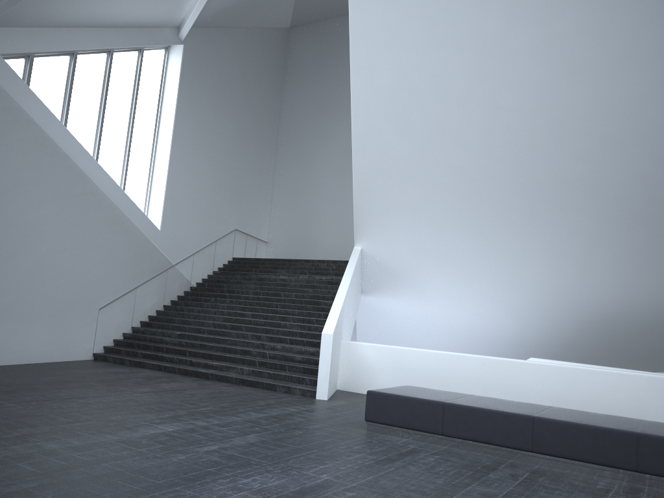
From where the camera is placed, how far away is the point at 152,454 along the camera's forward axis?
5851mm

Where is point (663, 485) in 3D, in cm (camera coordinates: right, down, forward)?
(365, 261, 634)

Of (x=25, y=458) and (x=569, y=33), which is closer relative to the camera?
(x=25, y=458)

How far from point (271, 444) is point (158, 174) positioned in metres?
12.4

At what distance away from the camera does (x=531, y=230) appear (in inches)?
505

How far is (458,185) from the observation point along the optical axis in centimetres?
1317

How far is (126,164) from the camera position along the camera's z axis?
16.2 meters

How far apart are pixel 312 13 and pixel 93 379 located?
18683mm

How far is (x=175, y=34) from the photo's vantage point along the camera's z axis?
17364mm

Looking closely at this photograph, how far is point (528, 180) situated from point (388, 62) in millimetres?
3821

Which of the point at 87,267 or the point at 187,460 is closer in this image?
the point at 187,460

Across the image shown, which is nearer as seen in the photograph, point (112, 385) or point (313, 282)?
point (112, 385)

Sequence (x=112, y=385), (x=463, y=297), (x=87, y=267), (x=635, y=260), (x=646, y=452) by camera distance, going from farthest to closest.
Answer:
1. (x=463, y=297)
2. (x=87, y=267)
3. (x=635, y=260)
4. (x=112, y=385)
5. (x=646, y=452)

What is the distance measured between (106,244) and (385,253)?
753 centimetres

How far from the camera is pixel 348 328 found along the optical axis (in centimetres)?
1462

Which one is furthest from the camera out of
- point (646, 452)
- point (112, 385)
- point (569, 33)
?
point (112, 385)

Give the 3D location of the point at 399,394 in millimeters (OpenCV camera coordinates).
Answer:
(953, 2048, 8089)

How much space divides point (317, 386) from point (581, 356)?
7.60 metres

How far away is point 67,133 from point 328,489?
1114cm

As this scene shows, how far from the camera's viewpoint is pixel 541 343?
15.2m

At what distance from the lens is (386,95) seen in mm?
12592

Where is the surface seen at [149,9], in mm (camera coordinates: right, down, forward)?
(-4666, -6125, 14700)

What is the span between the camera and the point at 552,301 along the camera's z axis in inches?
549
